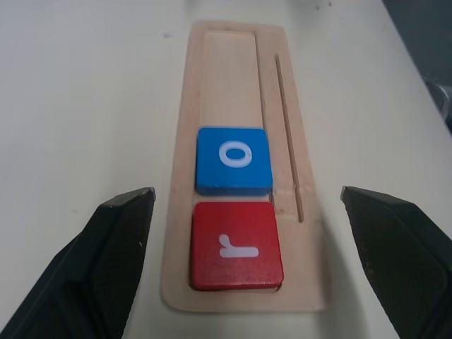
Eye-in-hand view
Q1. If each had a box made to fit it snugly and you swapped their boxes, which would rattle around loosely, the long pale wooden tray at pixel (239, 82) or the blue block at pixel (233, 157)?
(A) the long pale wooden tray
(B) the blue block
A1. B

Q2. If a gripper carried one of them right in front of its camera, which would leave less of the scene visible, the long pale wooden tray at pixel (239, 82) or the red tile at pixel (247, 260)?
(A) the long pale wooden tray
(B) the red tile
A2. A

